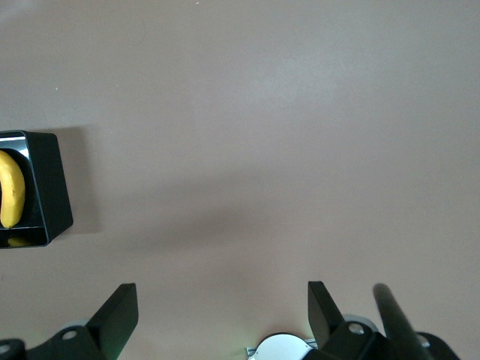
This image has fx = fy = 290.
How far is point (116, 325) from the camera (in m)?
0.124
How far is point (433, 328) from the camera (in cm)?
71.1
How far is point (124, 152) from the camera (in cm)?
65.9
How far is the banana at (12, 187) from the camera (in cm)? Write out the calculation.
True span ≈ 15.6 cm
Opposite edges: (12, 159), (12, 226)
Span in the image = 226 - 159 = 67 px
Depth = focal length × true span / span in the image = 290 × 15.6 / 67 = 67.5 cm
